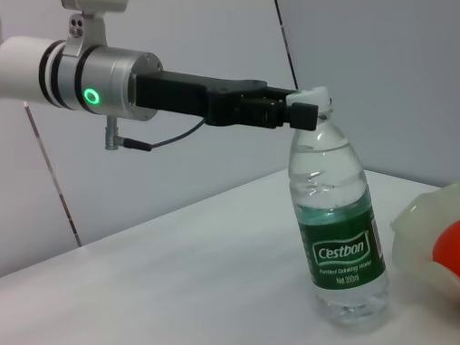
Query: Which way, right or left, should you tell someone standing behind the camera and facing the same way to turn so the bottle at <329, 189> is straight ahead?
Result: Right
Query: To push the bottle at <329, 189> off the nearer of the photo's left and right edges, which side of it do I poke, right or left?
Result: Left
